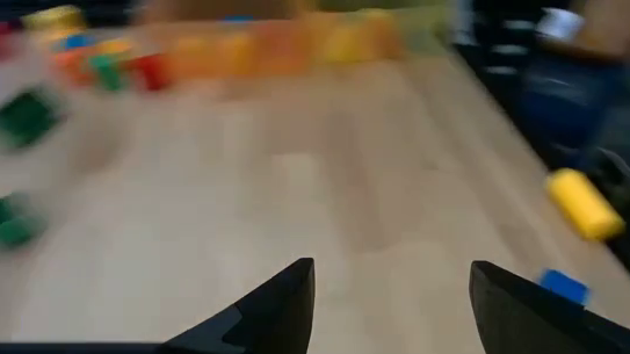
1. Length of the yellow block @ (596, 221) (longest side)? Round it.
7 cm
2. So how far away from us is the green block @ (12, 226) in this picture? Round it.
29 cm
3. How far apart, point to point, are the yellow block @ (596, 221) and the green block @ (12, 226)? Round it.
47 cm
